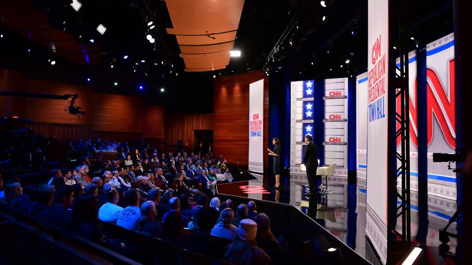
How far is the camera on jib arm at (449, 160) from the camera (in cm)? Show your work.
Opposite edges: (432, 160), (464, 161)
True size ~ 36.2 cm
Apparent size = sqrt((464 - 432)**2 + (161 - 160)**2) = 32 px
Focal length ~ 300 px
Depth = focal length * true size / apparent size = 300 * 36.2 / 32 = 339.4 cm
